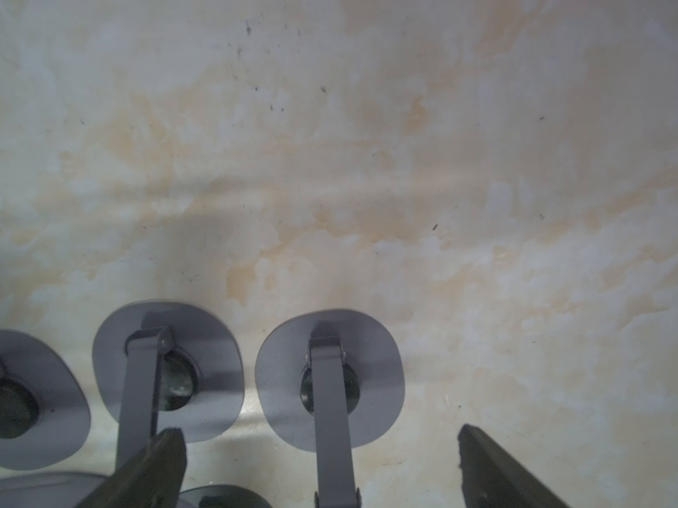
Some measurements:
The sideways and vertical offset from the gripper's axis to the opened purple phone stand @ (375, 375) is 0.028 m right and 0.033 m down.
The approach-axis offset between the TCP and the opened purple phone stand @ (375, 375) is 0.057 m.
